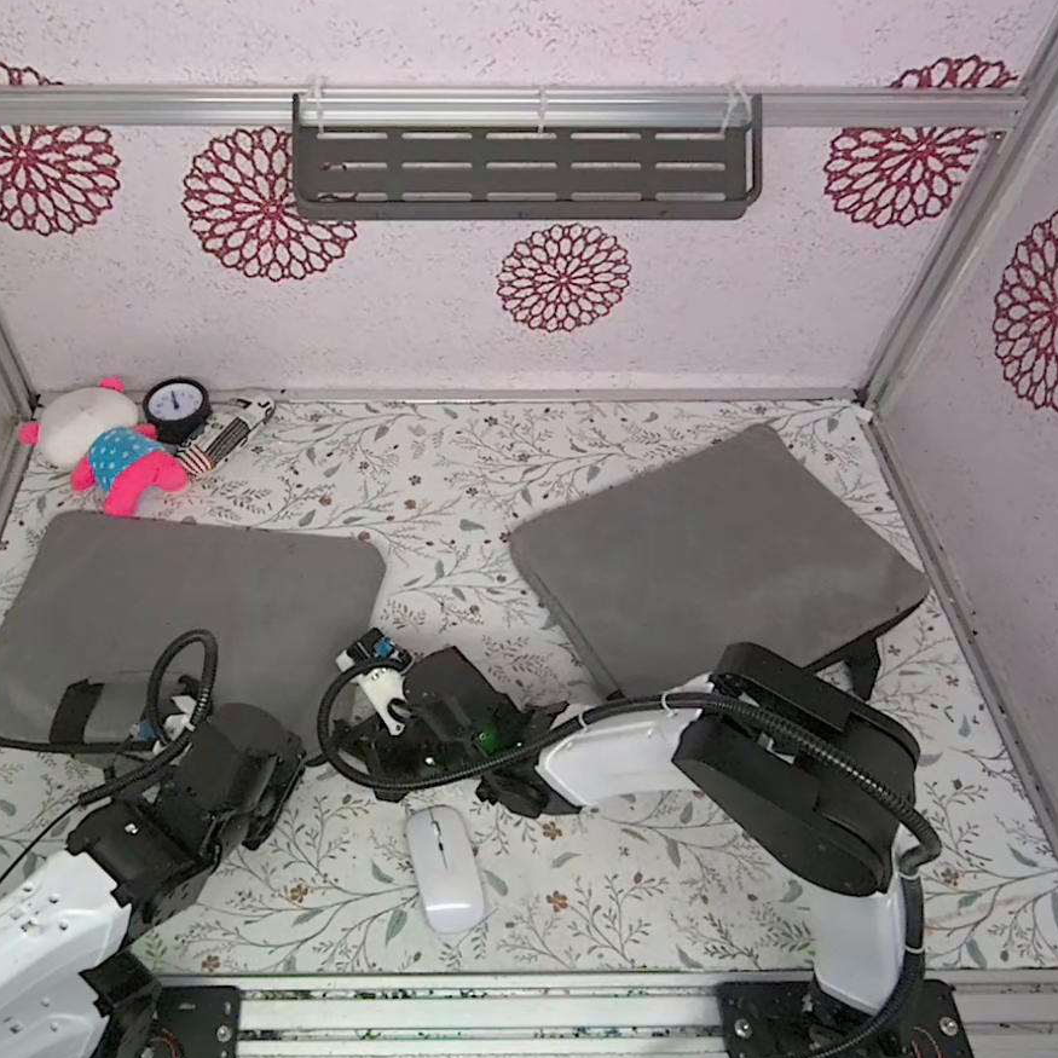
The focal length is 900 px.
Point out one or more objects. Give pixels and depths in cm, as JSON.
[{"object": "white computer mouse", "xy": [449, 879], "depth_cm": 82.1}, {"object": "black round gauge", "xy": [179, 406], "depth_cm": 119.6}, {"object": "aluminium front rail", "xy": [304, 1029], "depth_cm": 76.8}, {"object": "small striped tool", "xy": [196, 457], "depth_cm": 112.5}, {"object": "pink white plush toy", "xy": [98, 431], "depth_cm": 110.9}]
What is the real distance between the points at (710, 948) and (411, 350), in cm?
78.6
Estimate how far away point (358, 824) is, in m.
0.874
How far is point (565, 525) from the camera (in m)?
1.067
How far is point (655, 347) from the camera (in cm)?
123.4
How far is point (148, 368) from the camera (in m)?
1.239
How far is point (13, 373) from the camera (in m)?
1.214
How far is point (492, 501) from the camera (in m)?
1.127
